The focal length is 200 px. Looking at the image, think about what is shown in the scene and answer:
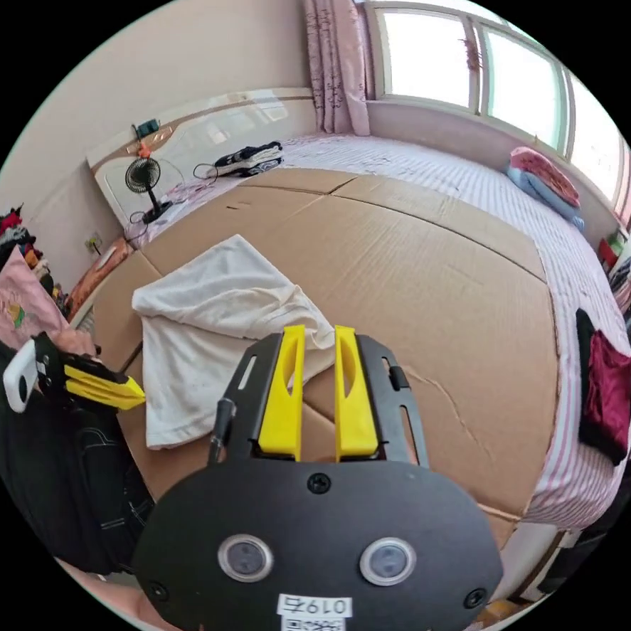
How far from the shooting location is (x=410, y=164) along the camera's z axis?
1155 millimetres

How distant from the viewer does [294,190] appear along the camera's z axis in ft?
2.74

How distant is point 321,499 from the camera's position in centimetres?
3.8

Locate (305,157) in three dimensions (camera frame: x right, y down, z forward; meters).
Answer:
(-0.091, -1.348, 1.418)

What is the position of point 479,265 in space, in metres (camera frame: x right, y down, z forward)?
(0.452, -0.148, 0.435)

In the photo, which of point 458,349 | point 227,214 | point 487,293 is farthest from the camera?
point 227,214

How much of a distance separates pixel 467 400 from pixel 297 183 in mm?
1095

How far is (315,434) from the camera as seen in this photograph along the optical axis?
0.876 feet

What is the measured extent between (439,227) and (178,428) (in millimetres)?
862

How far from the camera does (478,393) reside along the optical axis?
26.0 cm

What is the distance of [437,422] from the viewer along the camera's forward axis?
25.0 cm

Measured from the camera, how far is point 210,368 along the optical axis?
1.155 feet

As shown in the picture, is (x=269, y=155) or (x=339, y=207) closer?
(x=339, y=207)

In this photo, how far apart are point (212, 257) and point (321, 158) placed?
1393 millimetres

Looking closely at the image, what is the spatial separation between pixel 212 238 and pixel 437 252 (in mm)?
750

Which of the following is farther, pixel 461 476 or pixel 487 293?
pixel 487 293

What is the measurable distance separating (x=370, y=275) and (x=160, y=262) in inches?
30.43

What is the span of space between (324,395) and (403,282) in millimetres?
300

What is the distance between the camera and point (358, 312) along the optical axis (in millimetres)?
389

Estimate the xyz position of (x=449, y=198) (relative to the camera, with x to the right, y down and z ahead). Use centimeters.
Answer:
(58.4, -52.7, 68.3)

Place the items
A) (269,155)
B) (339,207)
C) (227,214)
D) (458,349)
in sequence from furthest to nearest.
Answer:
(269,155) > (227,214) > (339,207) > (458,349)

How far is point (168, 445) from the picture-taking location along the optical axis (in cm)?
25.2
